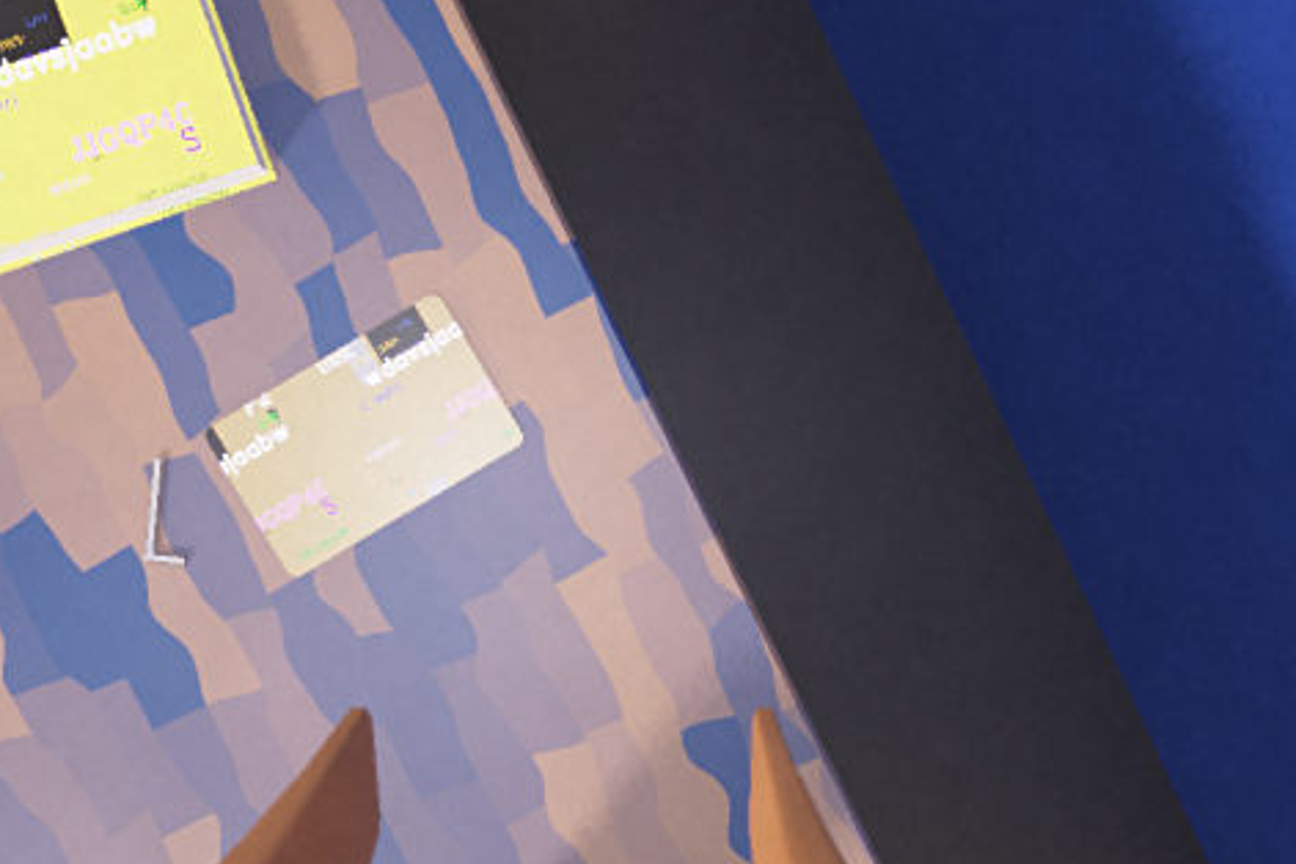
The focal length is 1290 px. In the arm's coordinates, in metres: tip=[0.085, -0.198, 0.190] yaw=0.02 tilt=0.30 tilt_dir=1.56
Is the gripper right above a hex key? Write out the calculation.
Hex key: at (155, 521)
Going straight down, the gripper lands at: (610, 590)
Gap right in the image ~ -0.142 m
Gap up in the image ~ 0.022 m
Image right, in the arm's axes = (cos(yaw), sin(yaw)) = (cos(0.02), sin(0.02)) = (1.000, 0.020)
Image up, in the arm's axes = (-sin(yaw), cos(yaw)) = (-0.020, 1.000)
Move = gap right * image right + gap up * image up = -0.142 * (1.000, 0.020) + 0.022 * (-0.020, 1.000) = (-0.142, 0.019) m
New position = tip + move = (0.085, -0.198) + (-0.142, 0.019) = (-0.057, -0.179) m
Length of the move = sqrt((-0.142)**2 + 0.019**2) = 0.143 m
Lined up (within 0.02 m)? 0.143 >= 0.02, so no
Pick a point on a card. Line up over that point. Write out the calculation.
Card: at (364, 436)
Going straight down, the gripper lands at: (610, 590)
Gap right in the image ~ -0.077 m
Gap up in the image ~ 0.049 m
Image right, in the arm's axes = (cos(yaw), sin(yaw)) = (cos(0.02), sin(0.02)) = (1.000, 0.020)
Image up, in the arm's axes = (-sin(yaw), cos(yaw)) = (-0.020, 1.000)
Move = gap right * image right + gap up * image up = -0.077 * (1.000, 0.020) + 0.049 * (-0.020, 1.000) = (-0.078, 0.047) m
New position = tip + move = (0.085, -0.198) + (-0.078, 0.047) = (0.007, -0.151) m
Length of the move = sqrt((-0.078)**2 + 0.047**2) = 0.091 m
Lined up already (within 0.02 m)? 0.091 >= 0.02, so no
